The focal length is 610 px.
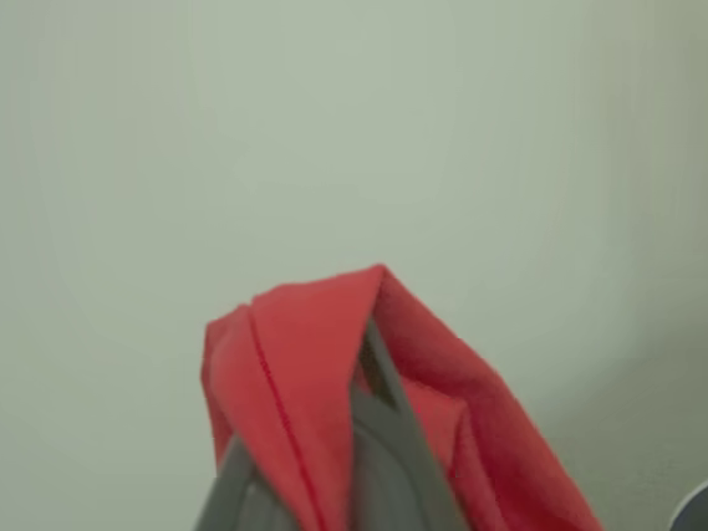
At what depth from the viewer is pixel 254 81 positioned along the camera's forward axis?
1.820 ft

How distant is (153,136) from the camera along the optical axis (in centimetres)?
50.9

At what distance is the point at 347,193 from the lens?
0.605m

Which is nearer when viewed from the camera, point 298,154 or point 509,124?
point 298,154

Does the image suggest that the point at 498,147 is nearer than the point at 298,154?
No

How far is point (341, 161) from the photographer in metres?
0.601

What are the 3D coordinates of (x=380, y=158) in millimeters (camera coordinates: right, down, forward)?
(26, -109, 624)

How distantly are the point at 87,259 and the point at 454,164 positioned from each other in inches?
15.49

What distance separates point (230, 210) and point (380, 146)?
175 mm

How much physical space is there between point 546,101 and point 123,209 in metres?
0.522

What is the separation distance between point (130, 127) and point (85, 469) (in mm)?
285

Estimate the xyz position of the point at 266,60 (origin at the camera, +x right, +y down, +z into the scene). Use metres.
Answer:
(-0.081, -0.190, 0.561)

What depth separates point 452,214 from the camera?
0.675m

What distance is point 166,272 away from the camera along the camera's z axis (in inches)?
20.25

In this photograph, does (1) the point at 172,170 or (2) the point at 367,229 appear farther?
(2) the point at 367,229

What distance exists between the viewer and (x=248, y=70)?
0.552 m

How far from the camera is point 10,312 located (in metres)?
0.455
